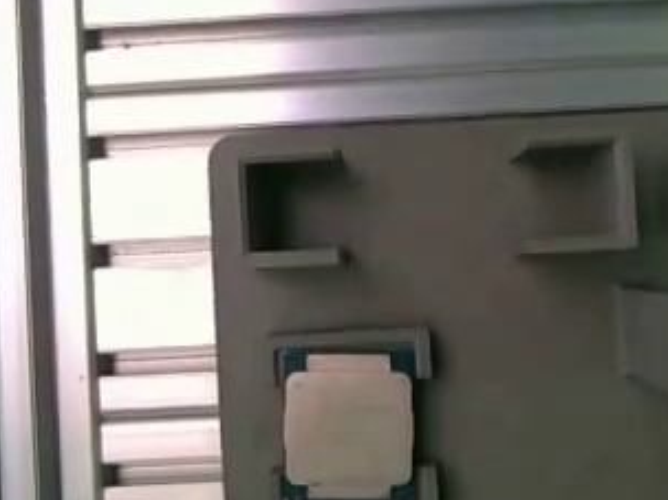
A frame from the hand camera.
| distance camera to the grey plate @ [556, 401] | 30.9 cm. |
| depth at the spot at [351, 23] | 31.9 cm. |
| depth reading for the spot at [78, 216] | 32.5 cm. |
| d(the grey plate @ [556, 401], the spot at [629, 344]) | 3.3 cm. |
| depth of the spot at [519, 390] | 31.0 cm. |
